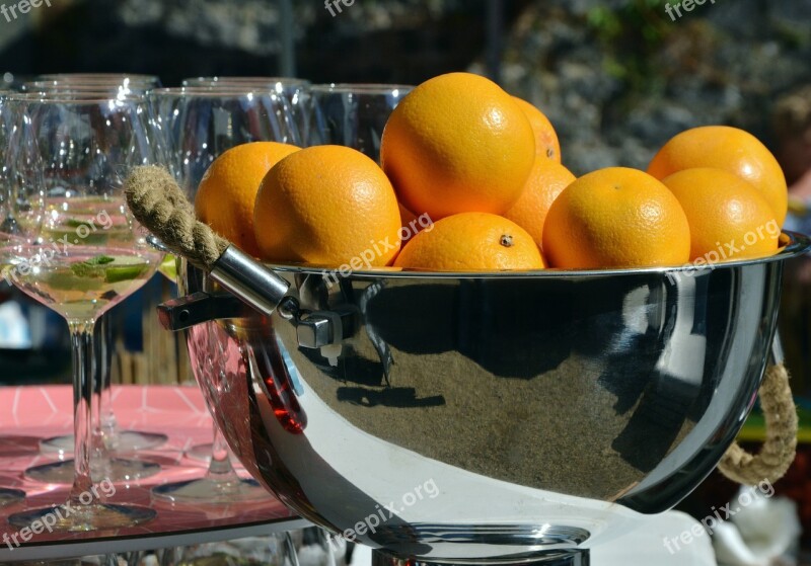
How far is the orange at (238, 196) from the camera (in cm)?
140.0
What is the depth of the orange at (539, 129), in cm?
149.2
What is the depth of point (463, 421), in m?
1.302
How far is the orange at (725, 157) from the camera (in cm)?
146.2
